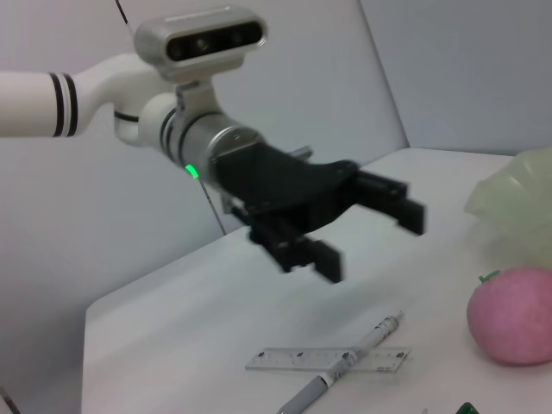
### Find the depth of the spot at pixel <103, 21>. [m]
roughly 0.754 m

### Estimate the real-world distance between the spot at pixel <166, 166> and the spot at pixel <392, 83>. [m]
roughly 0.392 m

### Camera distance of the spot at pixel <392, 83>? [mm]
roughly 869 mm

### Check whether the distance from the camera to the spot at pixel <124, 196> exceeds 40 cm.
yes

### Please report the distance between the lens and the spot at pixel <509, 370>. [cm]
roughly 34.3 cm

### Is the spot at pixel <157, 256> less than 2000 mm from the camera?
yes

